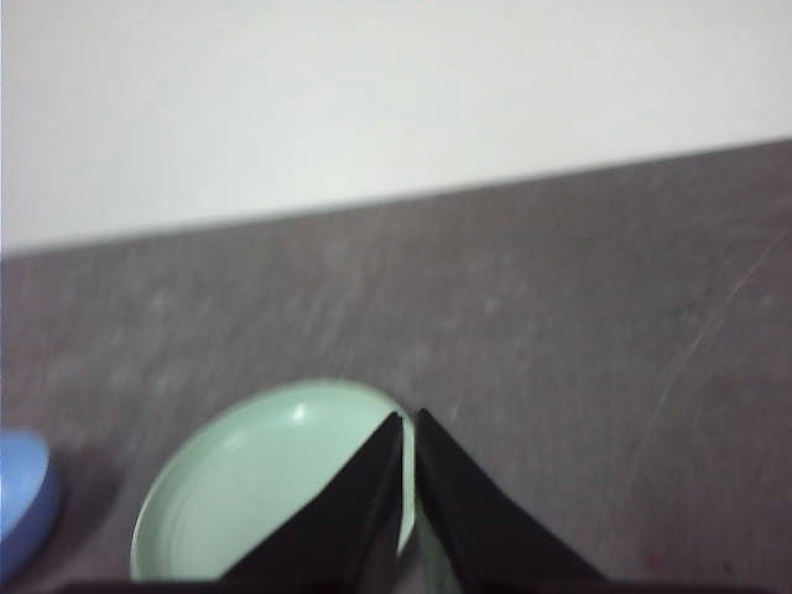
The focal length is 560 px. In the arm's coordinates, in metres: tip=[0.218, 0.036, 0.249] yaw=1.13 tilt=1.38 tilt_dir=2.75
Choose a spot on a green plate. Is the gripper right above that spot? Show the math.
Green plate: at (266, 477)
Where the gripper would land: below the picture
Gap right in the picture ≈ -0.165 m
Gap up in the picture ≈ 0.192 m
Picture right, in the arm's axes = (cos(yaw), sin(yaw)) = (cos(1.13), sin(1.13)) = (0.427, 0.904)
Picture up, in the arm's axes = (-sin(yaw), cos(yaw)) = (-0.904, 0.427)
Move = gap right × picture right + gap up × picture up = -0.165 × (0.427, 0.904) + 0.192 × (-0.904, 0.427) = (-0.244, -0.067) m
Goal = tip + move = (0.218, 0.036) + (-0.244, -0.067) = (-0.026, -0.031) m
Length of the move = √((-0.244)² + (-0.067)²) = 0.253 m
Lined up (within 0.02 m)? 0.253 ≥ 0.02, so no
